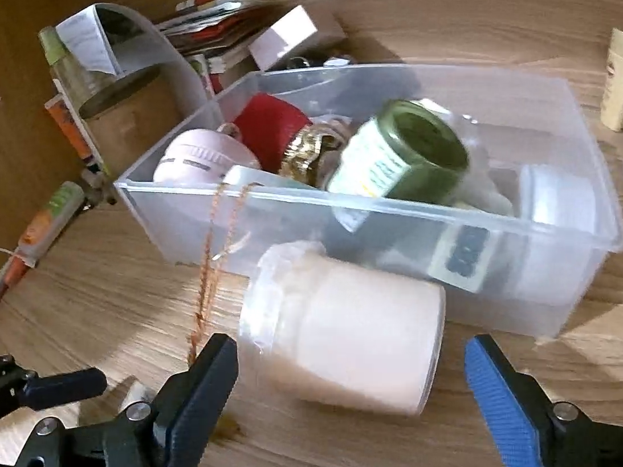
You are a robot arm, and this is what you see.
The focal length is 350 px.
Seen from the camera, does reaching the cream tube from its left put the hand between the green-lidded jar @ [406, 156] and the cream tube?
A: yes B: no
A: yes
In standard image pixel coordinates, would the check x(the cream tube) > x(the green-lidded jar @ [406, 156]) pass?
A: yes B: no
A: yes
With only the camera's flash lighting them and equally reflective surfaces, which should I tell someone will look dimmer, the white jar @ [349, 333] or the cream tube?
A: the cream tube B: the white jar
A: the cream tube
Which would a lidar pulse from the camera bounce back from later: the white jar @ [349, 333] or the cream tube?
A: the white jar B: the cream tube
B: the cream tube
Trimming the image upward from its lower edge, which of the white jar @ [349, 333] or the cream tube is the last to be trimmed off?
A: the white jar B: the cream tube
B: the cream tube
